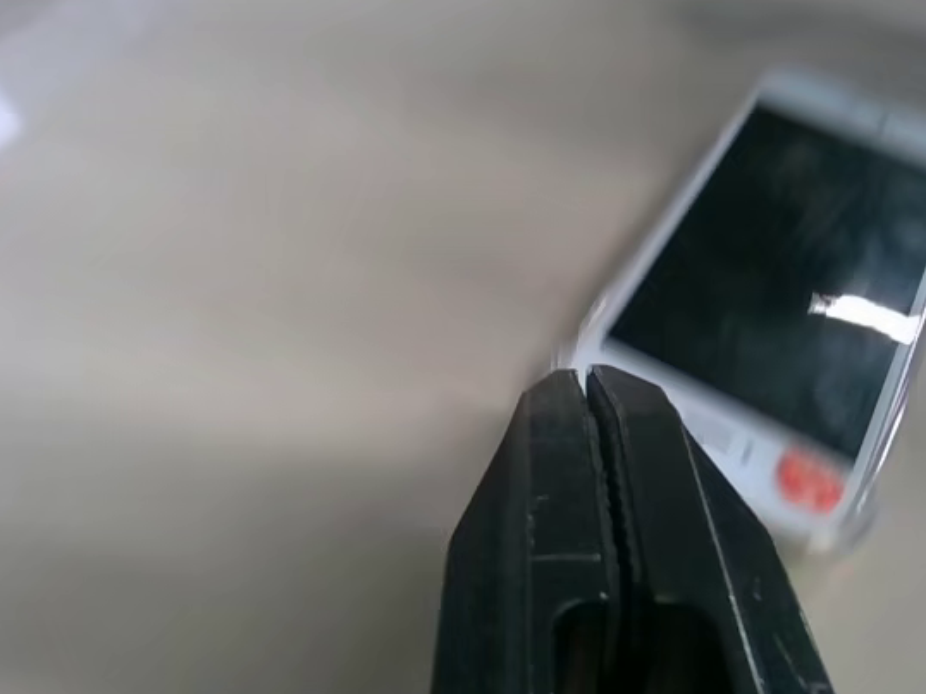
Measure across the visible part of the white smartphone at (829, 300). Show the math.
True span ≈ 6.3 cm
Opposite edges: (682, 190), (915, 364)
Span in the image = √((915 − 682)² + (364 − 190)²) = 291 px
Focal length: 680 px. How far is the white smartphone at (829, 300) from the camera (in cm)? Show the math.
Depth = focal length × true span ÷ span in the image = 680 × 6.3 ÷ 291 = 14.7 cm
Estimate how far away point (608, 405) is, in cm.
7.8
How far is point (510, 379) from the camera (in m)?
0.13
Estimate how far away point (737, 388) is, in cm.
12.7
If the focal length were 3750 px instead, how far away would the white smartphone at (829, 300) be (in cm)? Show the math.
Depth = focal length × true span ÷ span in the image = 3750 × 6.3 ÷ 291 = 81.2 cm
